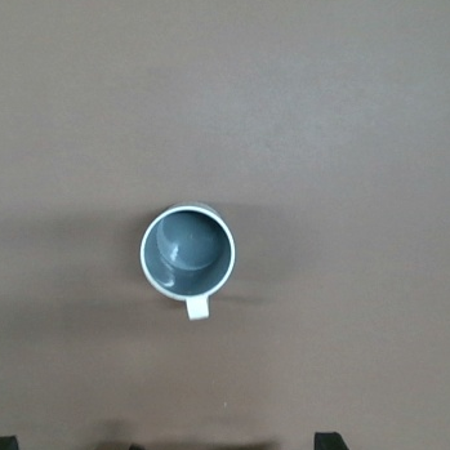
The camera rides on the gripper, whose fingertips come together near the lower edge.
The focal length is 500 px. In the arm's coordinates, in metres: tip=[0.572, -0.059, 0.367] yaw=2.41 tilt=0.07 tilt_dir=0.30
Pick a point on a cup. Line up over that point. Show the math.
Cup: pixel (187, 246)
Spot straight below the gripper: (200, 255)
Offset right in the picture ~ -0.014 m
Offset up in the picture ~ 0.009 m
Picture right, in the arm's axes = (cos(yaw), sin(yaw)) = (cos(2.41), sin(2.41)) = (-0.744, 0.668)
Picture up, in the arm's axes = (-sin(yaw), cos(yaw)) = (-0.668, -0.744)
Move = offset right * picture right + offset up * picture up = -0.014 * (-0.744, 0.668) + 0.009 * (-0.668, -0.744) = (0.004, -0.016) m
Target = tip + move = (0.572, -0.059) + (0.004, -0.016) = (0.576, -0.075) m
Distance to move = sqrt(0.004**2 + (-0.016)**2) = 0.016 m
Already lined up (within 0.02 m)? 0.016 < 0.02, so yes
